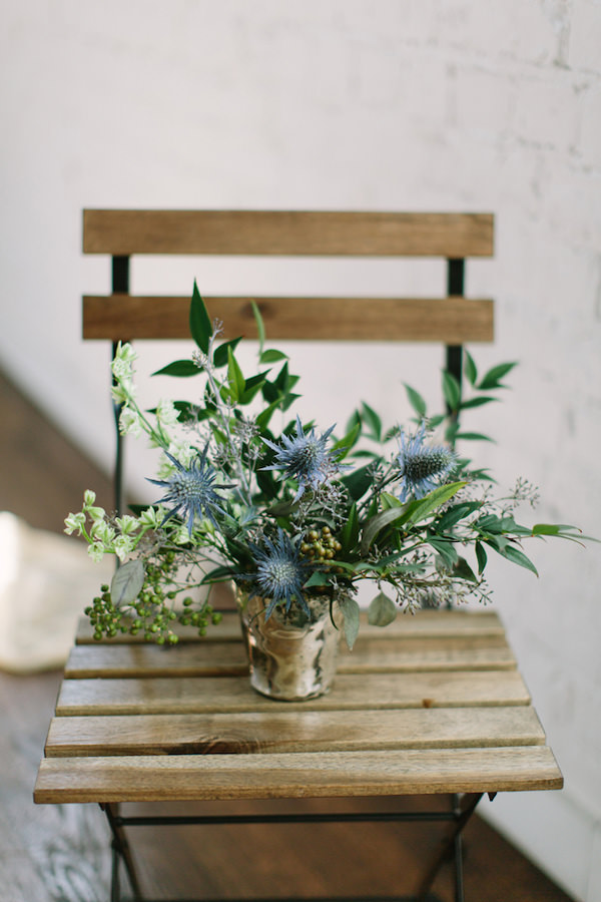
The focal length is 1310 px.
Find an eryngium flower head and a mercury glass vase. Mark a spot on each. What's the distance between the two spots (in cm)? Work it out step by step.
Eryngium flower head: pixel (279, 573), depth ≈ 95.1 cm
Mercury glass vase: pixel (288, 648), depth ≈ 102.4 cm
Difference in the image plane ≈ 6.6 cm
Depth difference = 102.4 − 95.1 = 7.3 cm
Straight-line distance = √(difference in the image plane² + depth difference²) = √(6.6² + 7.3²) = 9.8 cm
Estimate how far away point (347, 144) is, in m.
1.565
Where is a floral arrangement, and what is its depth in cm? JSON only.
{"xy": [293, 501], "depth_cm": 95.4}
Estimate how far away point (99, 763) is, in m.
0.986
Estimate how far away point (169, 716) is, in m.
1.039
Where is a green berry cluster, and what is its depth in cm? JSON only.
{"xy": [149, 608], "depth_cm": 105.4}
